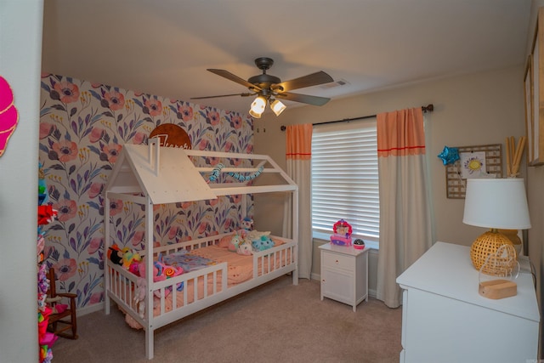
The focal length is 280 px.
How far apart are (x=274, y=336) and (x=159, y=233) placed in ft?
6.05

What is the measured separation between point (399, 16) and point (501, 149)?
1.72 metres

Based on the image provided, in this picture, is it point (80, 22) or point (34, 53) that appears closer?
point (34, 53)

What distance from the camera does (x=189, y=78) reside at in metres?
2.82

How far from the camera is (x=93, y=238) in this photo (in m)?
3.00

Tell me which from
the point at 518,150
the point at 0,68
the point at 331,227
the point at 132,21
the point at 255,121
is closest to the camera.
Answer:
the point at 0,68

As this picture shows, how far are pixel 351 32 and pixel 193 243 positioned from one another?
2939 millimetres

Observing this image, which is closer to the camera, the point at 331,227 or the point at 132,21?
the point at 132,21

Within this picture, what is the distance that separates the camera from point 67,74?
2727 millimetres

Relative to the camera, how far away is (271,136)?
4.38m

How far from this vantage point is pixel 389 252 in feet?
10.3

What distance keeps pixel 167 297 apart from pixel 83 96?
2.22m

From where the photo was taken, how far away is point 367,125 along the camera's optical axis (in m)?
3.44

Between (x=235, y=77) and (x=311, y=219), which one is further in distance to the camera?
(x=311, y=219)

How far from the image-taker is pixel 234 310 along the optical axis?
10.0 feet

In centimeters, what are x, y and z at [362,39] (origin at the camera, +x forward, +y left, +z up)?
(204, -66, 104)

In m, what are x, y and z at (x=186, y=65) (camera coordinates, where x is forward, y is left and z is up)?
(2.47, 0.75, 1.03)

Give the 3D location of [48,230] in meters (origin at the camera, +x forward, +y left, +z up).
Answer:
(2.71, 2.17, -0.48)

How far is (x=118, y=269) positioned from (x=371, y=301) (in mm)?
2758

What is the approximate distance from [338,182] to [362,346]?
193 centimetres

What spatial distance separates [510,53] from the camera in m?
2.28

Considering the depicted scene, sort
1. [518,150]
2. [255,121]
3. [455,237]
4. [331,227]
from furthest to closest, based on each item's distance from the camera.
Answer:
[255,121]
[331,227]
[455,237]
[518,150]

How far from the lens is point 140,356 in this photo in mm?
2295
